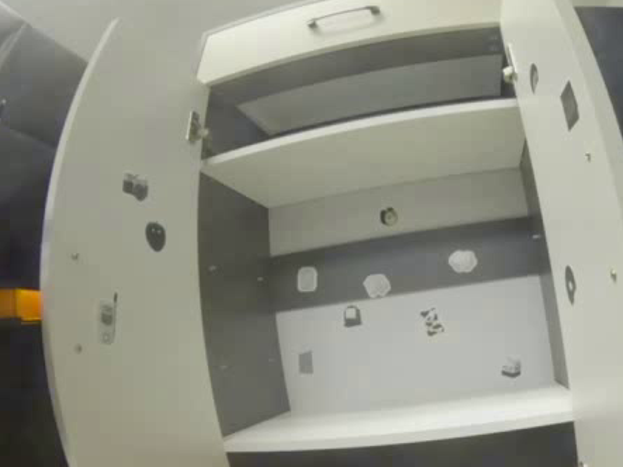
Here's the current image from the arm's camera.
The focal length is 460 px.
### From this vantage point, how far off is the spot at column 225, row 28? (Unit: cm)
Approximately 58.2cm

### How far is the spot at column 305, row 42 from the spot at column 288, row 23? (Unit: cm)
Approximately 5.5cm

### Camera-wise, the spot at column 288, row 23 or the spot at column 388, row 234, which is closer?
The spot at column 288, row 23

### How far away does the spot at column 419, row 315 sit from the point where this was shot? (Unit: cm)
Approximately 60.0cm

